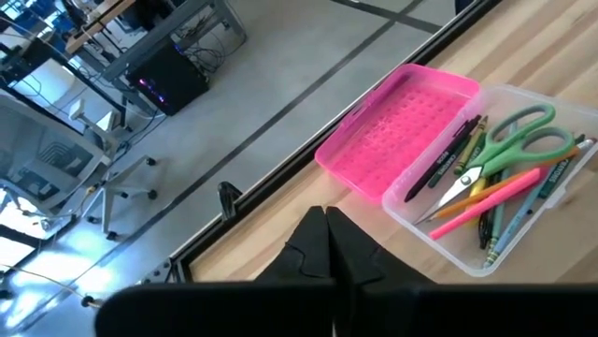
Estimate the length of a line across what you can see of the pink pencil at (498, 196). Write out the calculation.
Actual size: about 13.6 cm
Endpoints: (430, 236), (545, 170)
Size in pixels = sqrt((545 - 430)^2 + (236 - 170)^2) = 133 px
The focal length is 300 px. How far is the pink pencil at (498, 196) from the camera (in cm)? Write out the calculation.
Distance = focal length * actual size / size in pixels = 300 * 13.6 / 133 = 30.7 cm
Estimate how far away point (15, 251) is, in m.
2.589
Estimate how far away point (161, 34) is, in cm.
271.5
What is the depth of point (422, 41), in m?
1.858
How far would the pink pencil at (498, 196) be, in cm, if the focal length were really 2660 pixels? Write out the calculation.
Distance = focal length * actual size / size in pixels = 2660 * 13.6 / 133 = 272.0 cm
